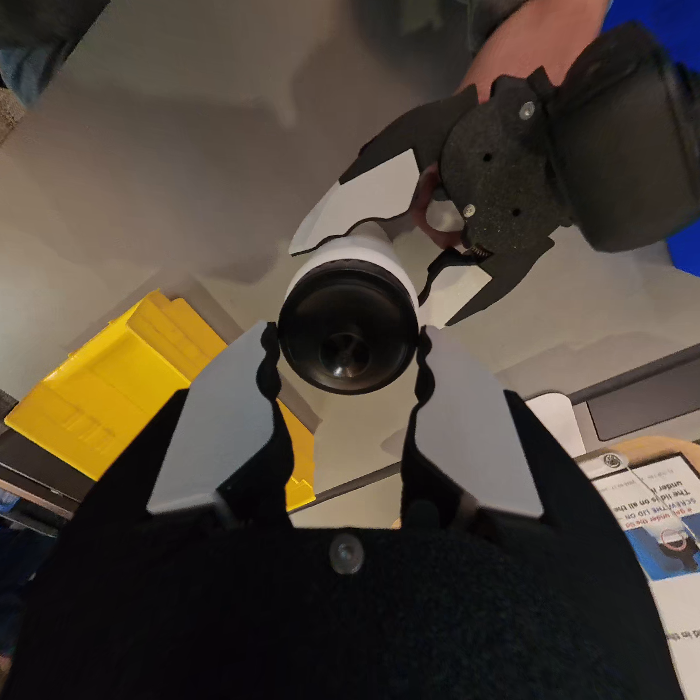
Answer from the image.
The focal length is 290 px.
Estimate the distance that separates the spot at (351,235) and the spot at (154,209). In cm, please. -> 25 centimeters
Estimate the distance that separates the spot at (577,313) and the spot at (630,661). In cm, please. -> 39 centimeters
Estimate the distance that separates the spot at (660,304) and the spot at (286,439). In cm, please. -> 46 centimeters
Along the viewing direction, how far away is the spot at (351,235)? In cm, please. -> Close to 18 centimeters.
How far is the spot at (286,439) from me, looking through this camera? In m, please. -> 0.08 meters, roughly.
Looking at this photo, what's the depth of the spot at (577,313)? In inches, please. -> Maybe 14 inches.
